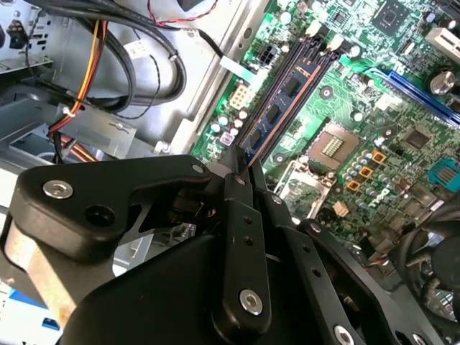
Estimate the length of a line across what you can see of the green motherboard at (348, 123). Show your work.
Real span: about 23.1 cm
Opposite edges: (208, 123), (455, 123)
Span in pixels = 455 - 208 = 247 px
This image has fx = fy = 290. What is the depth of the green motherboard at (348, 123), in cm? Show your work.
Depth = focal length * real span / span in pixels = 290 * 23.1 / 247 = 27.1 cm
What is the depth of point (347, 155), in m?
0.280
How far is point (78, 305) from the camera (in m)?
0.055
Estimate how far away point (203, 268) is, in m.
0.074
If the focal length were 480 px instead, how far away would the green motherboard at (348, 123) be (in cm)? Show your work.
Depth = focal length * real span / span in pixels = 480 * 23.1 / 247 = 44.9 cm
